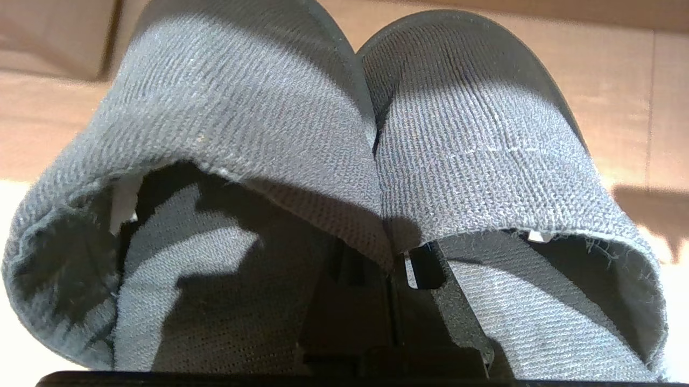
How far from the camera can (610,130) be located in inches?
15.67

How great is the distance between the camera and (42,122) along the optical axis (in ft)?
1.268

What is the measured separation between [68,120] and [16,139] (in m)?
0.062

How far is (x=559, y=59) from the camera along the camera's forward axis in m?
0.408

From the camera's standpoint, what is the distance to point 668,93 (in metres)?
0.403

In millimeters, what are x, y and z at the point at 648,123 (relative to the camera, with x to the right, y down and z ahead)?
(350, -87, 399)

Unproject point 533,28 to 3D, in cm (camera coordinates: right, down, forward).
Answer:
(22.2, -20.1, 40.9)

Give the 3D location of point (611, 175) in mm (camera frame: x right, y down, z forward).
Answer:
(301, -26, 392)

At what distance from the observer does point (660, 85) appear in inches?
15.90

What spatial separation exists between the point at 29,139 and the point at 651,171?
70.5 cm

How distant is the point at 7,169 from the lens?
38.7 cm

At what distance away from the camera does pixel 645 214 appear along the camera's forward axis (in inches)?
15.28

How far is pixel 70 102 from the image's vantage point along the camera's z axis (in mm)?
388

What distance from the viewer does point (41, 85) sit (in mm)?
388
